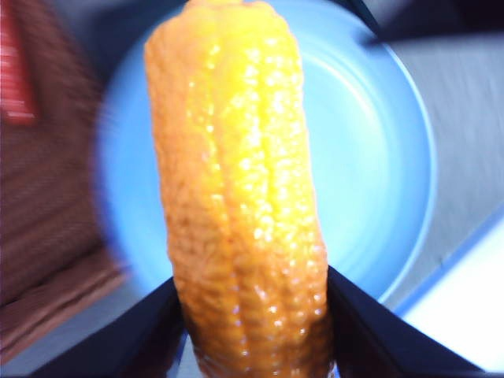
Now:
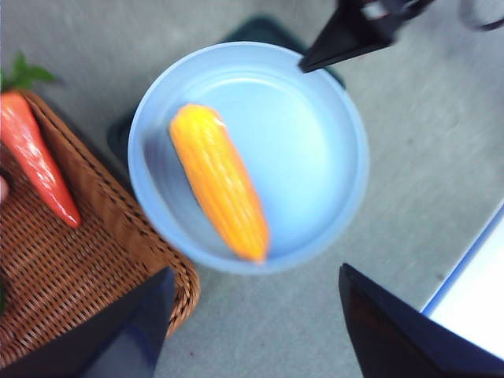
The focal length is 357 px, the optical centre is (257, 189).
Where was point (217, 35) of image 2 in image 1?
out of view
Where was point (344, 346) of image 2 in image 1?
hidden
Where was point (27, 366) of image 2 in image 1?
on the gripper
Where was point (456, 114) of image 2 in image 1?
[490, 93]
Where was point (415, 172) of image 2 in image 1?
[437, 147]
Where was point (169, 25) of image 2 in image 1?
out of view
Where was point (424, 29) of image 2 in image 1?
out of view
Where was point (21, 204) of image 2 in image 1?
out of view
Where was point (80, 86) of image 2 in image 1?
out of view
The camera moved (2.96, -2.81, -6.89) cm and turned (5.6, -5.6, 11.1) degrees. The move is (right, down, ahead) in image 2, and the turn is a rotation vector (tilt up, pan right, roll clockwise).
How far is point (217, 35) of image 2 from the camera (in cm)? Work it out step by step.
Same point in image 1: out of view, so can't triangulate
Estimated depth ≈ 48.9 cm
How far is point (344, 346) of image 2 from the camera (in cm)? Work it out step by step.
Same point in image 1: hidden, so can't triangulate
Estimated depth ≈ 37.9 cm
